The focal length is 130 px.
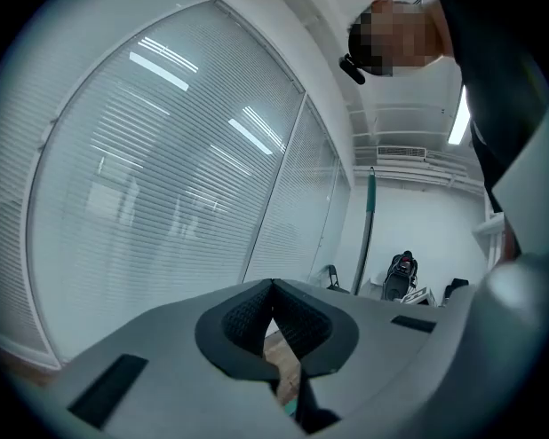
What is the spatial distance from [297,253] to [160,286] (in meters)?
1.06

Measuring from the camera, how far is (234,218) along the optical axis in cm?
67.4

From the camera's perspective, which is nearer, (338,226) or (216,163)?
(216,163)

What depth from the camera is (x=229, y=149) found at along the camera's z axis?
56.5 centimetres

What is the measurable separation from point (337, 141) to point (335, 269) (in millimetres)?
2196

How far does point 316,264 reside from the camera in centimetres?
170.6

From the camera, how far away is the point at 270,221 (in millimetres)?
865

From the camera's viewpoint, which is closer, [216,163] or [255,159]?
[216,163]

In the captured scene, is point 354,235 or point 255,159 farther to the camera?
point 354,235

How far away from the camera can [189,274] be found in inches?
21.23

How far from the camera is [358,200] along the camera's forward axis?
2583mm

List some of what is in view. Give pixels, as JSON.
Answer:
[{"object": "upright broom pole", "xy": [369, 220]}]

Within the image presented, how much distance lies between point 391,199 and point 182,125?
3.41 metres

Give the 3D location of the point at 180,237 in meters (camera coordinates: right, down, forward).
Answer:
(-0.386, 0.076, 0.484)

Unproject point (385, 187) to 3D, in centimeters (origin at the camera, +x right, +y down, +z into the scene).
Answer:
(244.4, -68.4, 241.5)

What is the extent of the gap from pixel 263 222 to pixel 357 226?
239.8cm

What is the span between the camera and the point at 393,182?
7.720 feet

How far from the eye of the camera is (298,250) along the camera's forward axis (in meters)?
1.24
